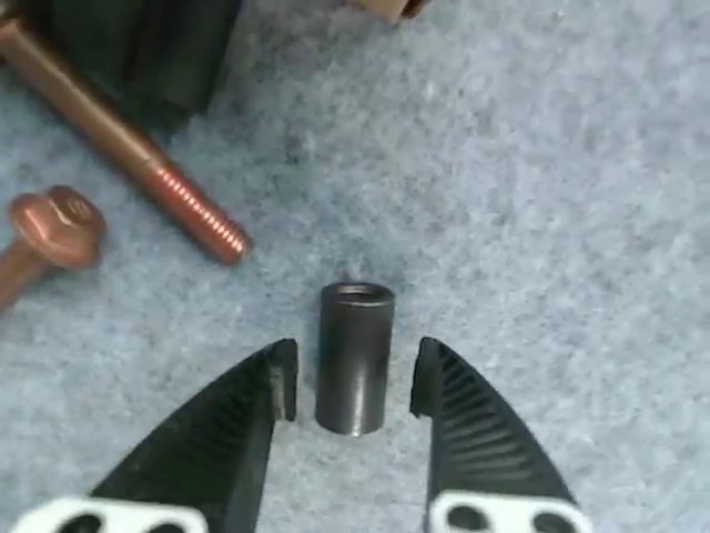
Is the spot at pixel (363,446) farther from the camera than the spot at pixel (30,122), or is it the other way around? the spot at pixel (363,446)
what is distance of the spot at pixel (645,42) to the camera 11.6 centimetres
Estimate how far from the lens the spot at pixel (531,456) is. 8.8 centimetres
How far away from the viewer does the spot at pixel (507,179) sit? 12.2 centimetres
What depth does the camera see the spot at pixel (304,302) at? 12.8 centimetres
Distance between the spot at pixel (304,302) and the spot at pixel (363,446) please 4.4 centimetres
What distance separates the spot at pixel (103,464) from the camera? 13.5 centimetres
